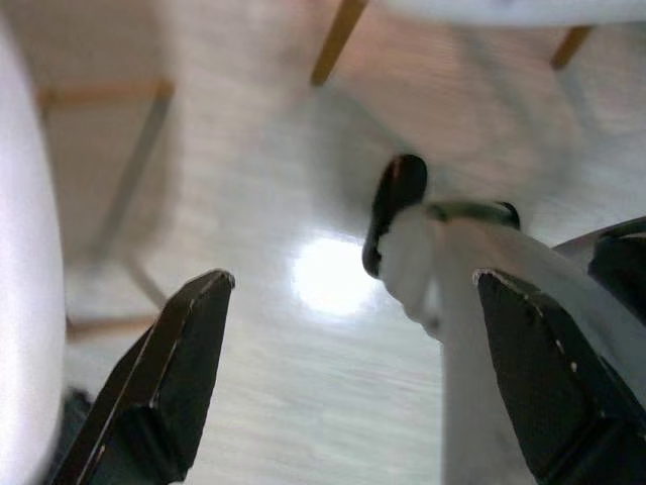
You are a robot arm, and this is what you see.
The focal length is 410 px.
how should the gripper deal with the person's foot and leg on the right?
don't grab at them, and keep the jaws well clear so nobody gets hurt.
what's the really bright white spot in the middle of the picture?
light reflecting off the floor
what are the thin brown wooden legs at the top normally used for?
they hold up a piece of furniture, like a chair.
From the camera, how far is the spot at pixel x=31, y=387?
Around 29.6 cm
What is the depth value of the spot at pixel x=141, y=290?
Around 67.1 cm
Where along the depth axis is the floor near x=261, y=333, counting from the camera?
Around 68.1 cm
